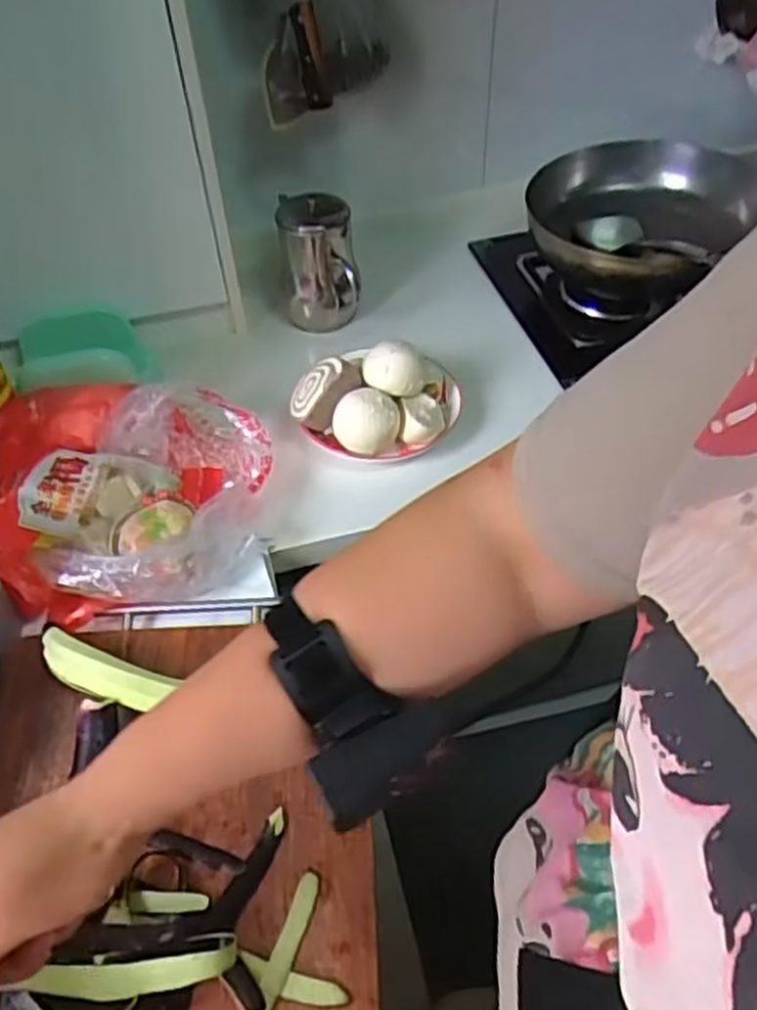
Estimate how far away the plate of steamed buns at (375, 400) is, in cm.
94.7
